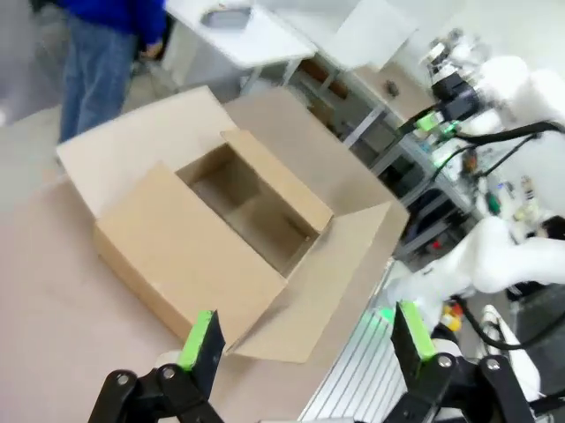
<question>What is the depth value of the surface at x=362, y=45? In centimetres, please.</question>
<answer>Its depth is about 189.7 centimetres.</answer>
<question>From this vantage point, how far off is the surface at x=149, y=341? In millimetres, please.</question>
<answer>The surface at x=149, y=341 sits about 432 millimetres away.</answer>
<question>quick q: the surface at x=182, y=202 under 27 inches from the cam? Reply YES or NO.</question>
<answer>YES</answer>
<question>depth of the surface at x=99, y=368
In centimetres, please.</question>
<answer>The camera is 37.2 centimetres from the surface at x=99, y=368.</answer>
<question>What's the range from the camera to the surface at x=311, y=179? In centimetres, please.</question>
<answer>Somewhere near 80.9 centimetres.</answer>
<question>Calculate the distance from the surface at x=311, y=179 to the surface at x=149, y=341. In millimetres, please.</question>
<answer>They're about 546 millimetres apart.</answer>
